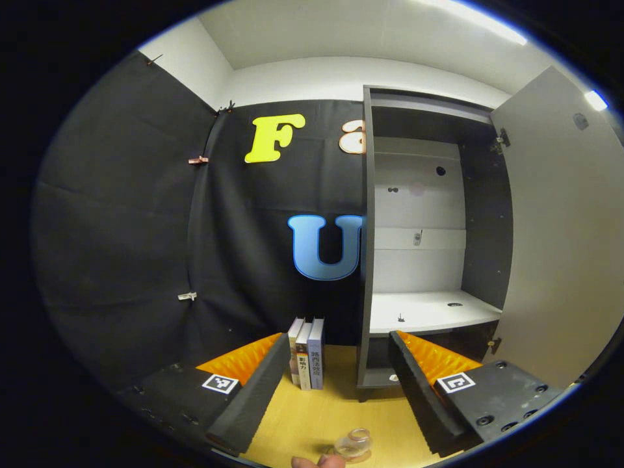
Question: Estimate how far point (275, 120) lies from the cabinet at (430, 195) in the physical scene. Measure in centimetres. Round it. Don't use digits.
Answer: Eighty-two centimetres

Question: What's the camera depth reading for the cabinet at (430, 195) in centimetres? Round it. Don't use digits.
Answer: Sixty centimetres

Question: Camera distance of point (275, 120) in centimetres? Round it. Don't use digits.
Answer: Eighty-nine centimetres

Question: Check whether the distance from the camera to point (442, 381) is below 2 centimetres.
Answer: No

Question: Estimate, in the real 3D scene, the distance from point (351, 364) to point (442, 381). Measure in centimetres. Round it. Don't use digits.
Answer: Seventy-six centimetres

